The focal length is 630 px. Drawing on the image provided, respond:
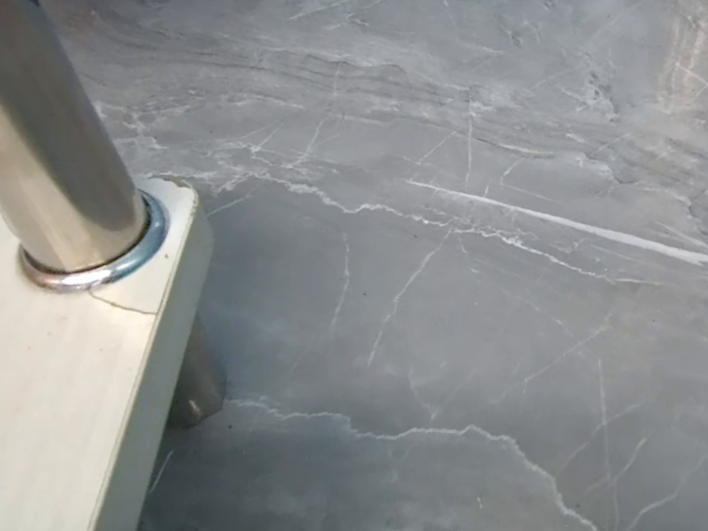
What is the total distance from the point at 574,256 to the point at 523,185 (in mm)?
41

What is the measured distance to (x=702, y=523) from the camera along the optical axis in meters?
0.165

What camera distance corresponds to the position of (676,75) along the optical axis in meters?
0.287

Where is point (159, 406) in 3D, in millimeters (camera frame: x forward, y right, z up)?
(154, -38, -27)

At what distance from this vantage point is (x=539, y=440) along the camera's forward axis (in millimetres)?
189

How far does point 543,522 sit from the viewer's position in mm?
175

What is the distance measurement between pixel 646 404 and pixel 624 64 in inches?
7.22

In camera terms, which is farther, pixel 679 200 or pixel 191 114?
pixel 191 114

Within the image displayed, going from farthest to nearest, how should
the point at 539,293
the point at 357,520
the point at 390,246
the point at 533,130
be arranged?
the point at 533,130 > the point at 390,246 > the point at 539,293 > the point at 357,520

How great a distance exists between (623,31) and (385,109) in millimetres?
142

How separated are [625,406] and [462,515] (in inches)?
2.35

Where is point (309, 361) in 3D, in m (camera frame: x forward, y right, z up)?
(0.221, -0.012, -0.029)

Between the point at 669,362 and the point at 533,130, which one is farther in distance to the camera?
the point at 533,130

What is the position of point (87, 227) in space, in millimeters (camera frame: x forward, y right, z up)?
(163, -56, 9)

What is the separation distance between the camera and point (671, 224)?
229 mm

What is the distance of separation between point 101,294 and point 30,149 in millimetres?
33

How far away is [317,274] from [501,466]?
3.75 inches

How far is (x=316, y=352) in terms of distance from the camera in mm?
224

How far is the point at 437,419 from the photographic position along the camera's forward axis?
0.657 ft

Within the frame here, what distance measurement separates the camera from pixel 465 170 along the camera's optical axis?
0.871 ft

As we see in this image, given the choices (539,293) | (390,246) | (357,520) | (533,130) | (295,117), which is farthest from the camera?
(295,117)

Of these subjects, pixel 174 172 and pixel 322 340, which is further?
pixel 174 172

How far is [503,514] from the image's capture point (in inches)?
7.06
